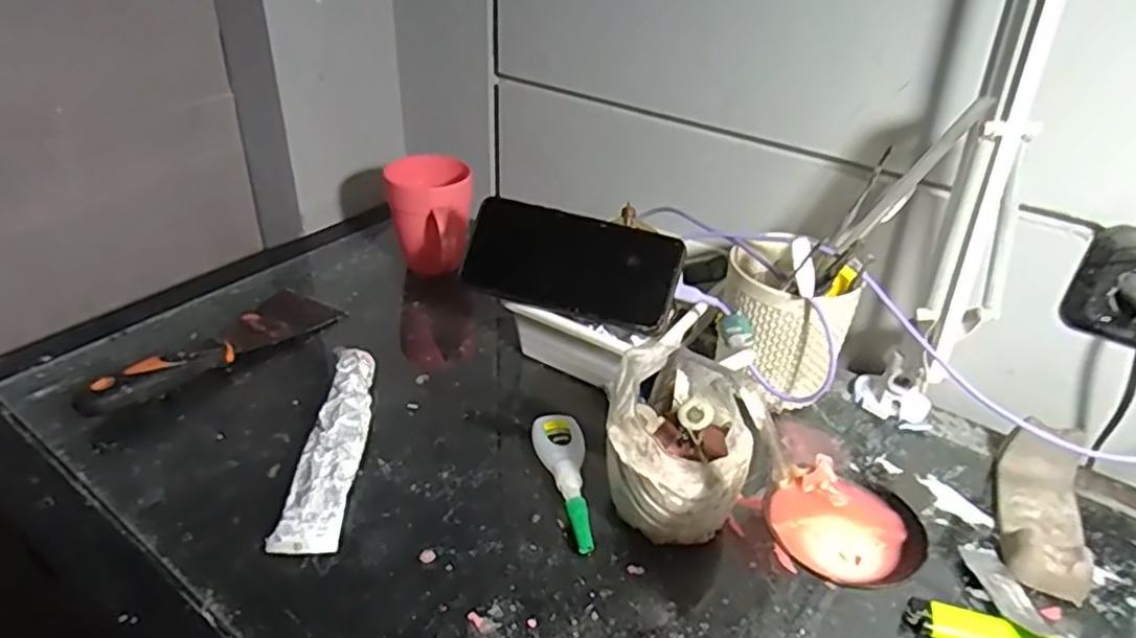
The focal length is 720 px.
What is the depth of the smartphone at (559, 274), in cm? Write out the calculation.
Edge pixels: (470, 240), (675, 290)
True size across the view ~ 16.3 cm
Size in the image = sqrt((675 - 470)**2 + (290 - 240)**2) = 211 px
Distance = focal length * true size / size in the image = 720 * 16.3 / 211 = 55.6 cm
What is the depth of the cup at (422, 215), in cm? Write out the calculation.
Edge pixels: (427, 154), (427, 276)
True size across the view ~ 11.6 cm
Size in the image = 276 - 154 = 122 px
Distance = focal length * true size / size in the image = 720 * 11.6 / 122 = 68.5 cm
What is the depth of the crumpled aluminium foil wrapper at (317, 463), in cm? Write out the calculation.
Edge pixels: (370, 353), (296, 554)
True size across the view ~ 14.7 cm
Size in the image = sqrt((370 - 296)**2 + (554 - 353)**2) = 214 px
Distance = focal length * true size / size in the image = 720 * 14.7 / 214 = 49.5 cm
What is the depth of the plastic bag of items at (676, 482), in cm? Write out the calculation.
Edge pixels: (679, 348), (679, 544)
True size across the view ~ 12.4 cm
Size in the image = 544 - 348 = 196 px
Distance = focal length * true size / size in the image = 720 * 12.4 / 196 = 45.6 cm
